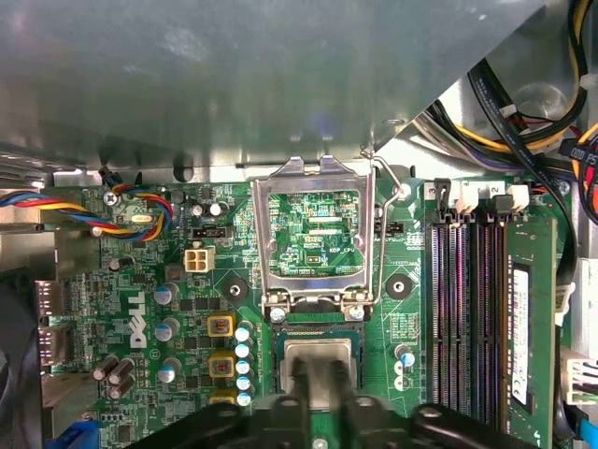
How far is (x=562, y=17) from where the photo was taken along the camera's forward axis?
0.176 meters

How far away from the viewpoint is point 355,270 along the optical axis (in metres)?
0.171

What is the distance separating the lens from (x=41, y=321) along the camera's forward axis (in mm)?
170

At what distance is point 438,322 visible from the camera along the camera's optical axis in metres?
0.166

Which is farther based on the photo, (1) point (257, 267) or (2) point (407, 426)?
(1) point (257, 267)

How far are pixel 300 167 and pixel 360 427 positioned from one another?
0.089m

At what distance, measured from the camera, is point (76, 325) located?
173 millimetres

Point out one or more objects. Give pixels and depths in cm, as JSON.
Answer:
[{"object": "green motherboard", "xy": [186, 309], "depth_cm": 17.2}, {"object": "cpu", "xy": [321, 349], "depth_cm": 16.4}]

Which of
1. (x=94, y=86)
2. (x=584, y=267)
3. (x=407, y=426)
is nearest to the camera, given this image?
(x=94, y=86)

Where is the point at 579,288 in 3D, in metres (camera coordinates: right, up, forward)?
(0.135, -0.029, 0.176)

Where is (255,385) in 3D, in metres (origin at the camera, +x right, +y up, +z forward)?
(-0.021, -0.074, 0.173)

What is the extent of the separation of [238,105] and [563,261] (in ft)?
0.516

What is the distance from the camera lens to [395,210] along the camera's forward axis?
0.170 metres

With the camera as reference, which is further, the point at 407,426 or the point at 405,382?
the point at 405,382

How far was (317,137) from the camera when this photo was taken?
0.120 meters

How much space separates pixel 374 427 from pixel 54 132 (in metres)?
0.117

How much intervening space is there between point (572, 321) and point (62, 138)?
0.743 feet

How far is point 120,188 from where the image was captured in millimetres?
150
